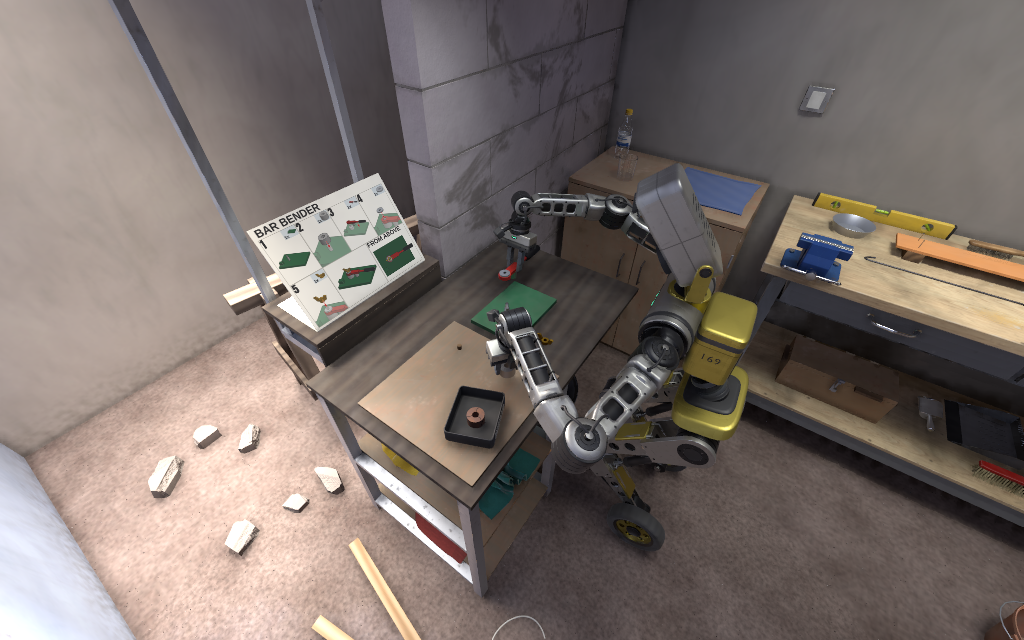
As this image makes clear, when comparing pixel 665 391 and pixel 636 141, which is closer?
pixel 665 391

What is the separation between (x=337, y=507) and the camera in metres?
1.668

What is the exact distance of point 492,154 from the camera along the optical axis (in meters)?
1.404

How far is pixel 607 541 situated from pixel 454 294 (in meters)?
1.103

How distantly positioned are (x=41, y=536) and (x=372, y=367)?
1331 mm

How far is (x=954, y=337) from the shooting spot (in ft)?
4.169

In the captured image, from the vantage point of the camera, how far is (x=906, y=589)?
147.5 cm

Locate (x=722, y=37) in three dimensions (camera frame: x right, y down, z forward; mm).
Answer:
(830, -1114, 1633)

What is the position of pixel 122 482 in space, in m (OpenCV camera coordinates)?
(-1.632, 0.681, 1.735)

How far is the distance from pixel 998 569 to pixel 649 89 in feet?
7.600

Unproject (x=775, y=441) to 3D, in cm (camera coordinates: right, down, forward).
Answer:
(121.1, 55.8, 190.2)

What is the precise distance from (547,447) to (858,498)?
54.40 inches

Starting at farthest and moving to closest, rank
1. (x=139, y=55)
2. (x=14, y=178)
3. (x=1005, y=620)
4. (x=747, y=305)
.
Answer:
(x=14, y=178) > (x=1005, y=620) > (x=747, y=305) > (x=139, y=55)

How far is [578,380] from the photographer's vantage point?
7.058 ft

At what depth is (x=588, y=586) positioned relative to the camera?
1474 millimetres

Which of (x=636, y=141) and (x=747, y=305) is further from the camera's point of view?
(x=636, y=141)

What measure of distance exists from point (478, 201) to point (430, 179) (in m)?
0.253

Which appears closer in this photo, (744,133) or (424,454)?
(424,454)

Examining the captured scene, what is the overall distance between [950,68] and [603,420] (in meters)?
1.700

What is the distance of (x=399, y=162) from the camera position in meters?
2.866

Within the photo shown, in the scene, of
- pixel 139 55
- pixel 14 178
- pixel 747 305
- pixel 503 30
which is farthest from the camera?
pixel 14 178

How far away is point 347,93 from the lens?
7.740ft

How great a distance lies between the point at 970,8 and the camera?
1.255m
